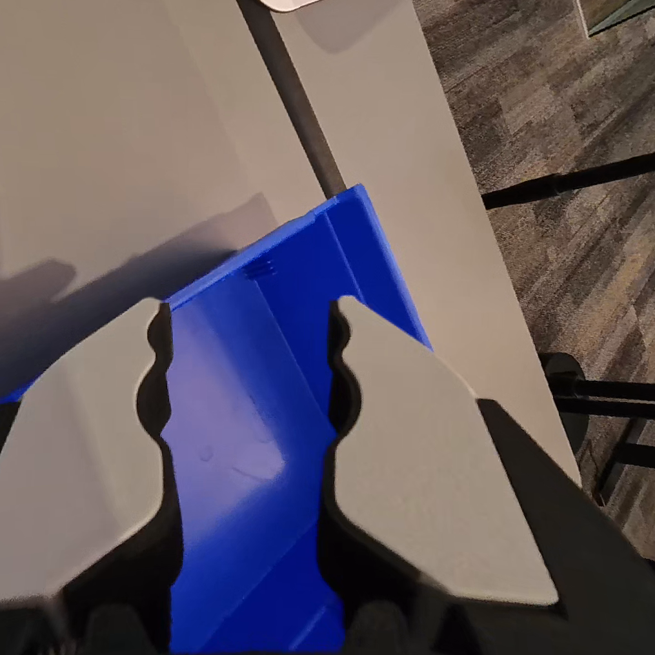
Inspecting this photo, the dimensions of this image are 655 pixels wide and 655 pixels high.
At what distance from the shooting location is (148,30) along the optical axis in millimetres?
286

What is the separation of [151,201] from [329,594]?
248 mm

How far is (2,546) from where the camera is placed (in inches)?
2.46

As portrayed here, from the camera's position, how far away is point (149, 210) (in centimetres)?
28.3

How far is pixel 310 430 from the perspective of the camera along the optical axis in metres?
0.35

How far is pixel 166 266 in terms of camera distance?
28.9 centimetres

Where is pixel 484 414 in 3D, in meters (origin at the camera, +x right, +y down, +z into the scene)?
(0.026, 0.015, 0.096)

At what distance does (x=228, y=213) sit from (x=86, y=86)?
0.10 metres

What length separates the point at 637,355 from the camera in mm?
2615

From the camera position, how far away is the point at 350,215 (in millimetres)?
260

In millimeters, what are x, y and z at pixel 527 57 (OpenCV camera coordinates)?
(706, -994, 2062)

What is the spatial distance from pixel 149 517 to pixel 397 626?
3.4 cm

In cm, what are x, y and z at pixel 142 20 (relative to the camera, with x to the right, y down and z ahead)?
(-10.7, -17.3, 28.4)

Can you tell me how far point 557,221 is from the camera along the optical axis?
2.16 metres

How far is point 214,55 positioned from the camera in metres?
0.32
